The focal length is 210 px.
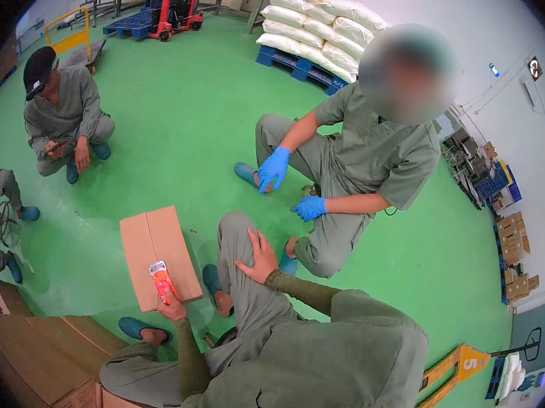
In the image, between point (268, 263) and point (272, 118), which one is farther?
point (272, 118)

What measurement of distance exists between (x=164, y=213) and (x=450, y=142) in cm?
442.9

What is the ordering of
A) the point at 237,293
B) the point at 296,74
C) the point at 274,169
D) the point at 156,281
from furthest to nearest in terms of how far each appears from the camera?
the point at 296,74 > the point at 274,169 > the point at 237,293 > the point at 156,281

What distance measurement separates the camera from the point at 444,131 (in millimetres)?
2210

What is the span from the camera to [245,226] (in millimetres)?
644

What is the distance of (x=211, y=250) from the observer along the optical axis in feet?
3.33

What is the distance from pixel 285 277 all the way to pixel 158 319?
639 mm

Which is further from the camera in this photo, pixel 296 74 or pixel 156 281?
pixel 296 74

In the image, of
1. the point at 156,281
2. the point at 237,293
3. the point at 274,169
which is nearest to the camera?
the point at 156,281

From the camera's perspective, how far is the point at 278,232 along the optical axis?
122.1 centimetres

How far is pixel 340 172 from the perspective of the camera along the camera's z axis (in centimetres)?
83.1

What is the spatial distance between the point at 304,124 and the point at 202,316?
99.1 cm

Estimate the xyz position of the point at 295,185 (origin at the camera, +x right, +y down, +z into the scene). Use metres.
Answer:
(0.168, -0.136, 1.553)

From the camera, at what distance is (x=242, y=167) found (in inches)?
49.43

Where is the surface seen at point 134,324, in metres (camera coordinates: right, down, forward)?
(-0.626, 0.528, 0.672)

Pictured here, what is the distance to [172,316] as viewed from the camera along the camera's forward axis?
1.703 ft

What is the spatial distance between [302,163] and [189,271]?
64.8cm

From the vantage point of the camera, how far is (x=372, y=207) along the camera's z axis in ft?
2.46

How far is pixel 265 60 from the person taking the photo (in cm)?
181.1

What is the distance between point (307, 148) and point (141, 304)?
0.92 m

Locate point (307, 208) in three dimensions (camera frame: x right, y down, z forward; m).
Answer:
(0.146, 0.019, 0.869)

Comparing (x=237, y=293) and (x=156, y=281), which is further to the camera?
(x=237, y=293)

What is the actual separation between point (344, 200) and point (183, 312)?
2.292 feet
